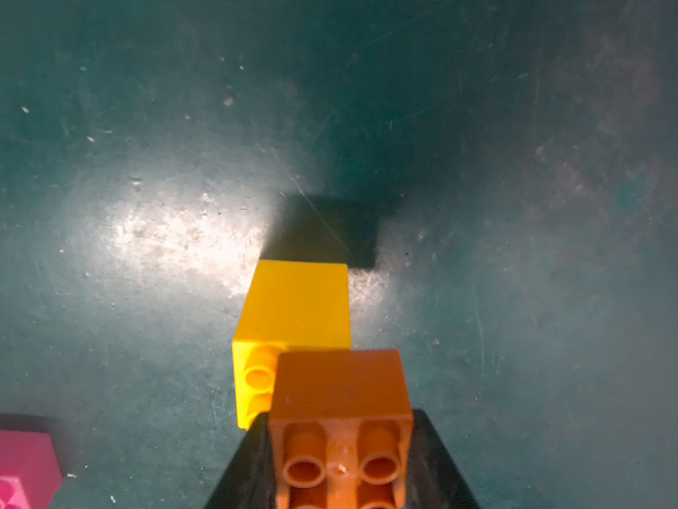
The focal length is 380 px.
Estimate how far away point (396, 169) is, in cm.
12.2
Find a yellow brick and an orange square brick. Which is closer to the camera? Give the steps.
Yellow brick: pixel (297, 297), depth ≈ 11.4 cm
Orange square brick: pixel (342, 410), depth ≈ 8.1 cm
Compare the depths: 8.1 < 11.4
Closer to the camera: orange square brick
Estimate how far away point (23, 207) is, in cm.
12.8
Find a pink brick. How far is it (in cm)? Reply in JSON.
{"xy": [0, 481], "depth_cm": 15.5}
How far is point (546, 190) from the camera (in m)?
0.125
